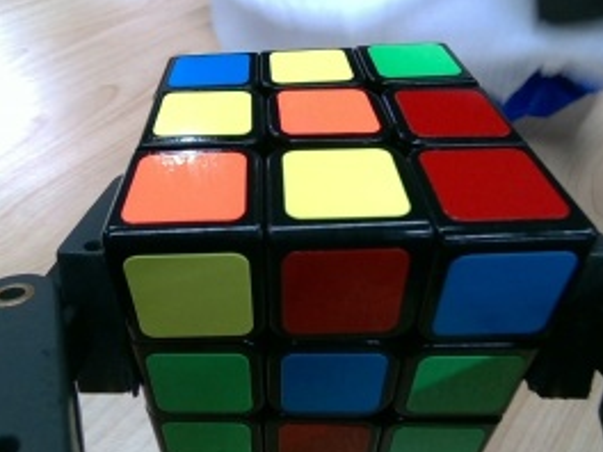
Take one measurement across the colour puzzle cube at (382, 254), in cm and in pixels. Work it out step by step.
Real size ≈ 6.1 cm
Opposite edges: (106, 254), (585, 254)
Apparent size = 585 - 106 = 479 px
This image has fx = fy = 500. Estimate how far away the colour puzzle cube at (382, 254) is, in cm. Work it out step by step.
Depth = focal length · real size / apparent size = 500 · 6.1 / 479 = 6.4 cm
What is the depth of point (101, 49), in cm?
29.0
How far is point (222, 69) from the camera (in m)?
0.096
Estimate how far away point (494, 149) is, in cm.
7.3
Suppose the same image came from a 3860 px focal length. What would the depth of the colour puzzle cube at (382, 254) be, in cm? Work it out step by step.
Depth = focal length · real size / apparent size = 3860 · 6.1 / 479 = 49.2 cm
